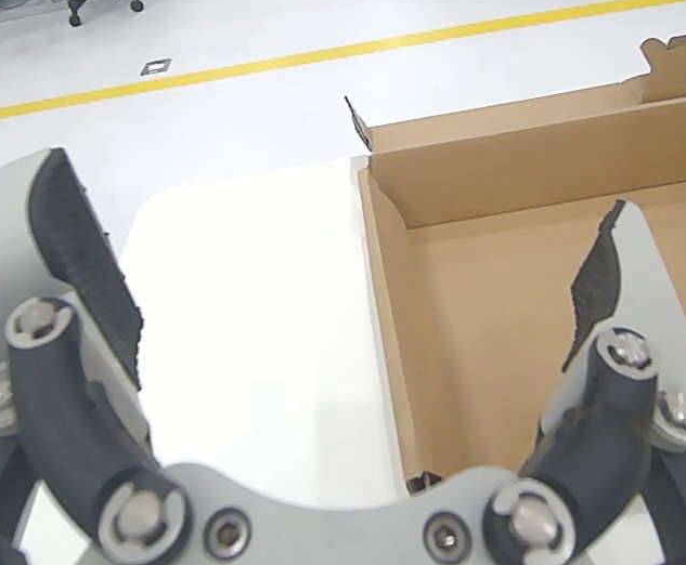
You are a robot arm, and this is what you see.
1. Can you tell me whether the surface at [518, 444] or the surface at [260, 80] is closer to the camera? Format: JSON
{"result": "surface at [518, 444]"}
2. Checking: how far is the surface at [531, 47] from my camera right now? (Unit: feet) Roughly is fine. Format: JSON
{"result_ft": 6}
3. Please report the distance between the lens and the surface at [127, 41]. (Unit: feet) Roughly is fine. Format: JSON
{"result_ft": 8}
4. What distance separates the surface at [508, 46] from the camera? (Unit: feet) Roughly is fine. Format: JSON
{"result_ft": 6}
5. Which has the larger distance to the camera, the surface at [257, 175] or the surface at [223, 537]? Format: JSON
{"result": "surface at [257, 175]"}
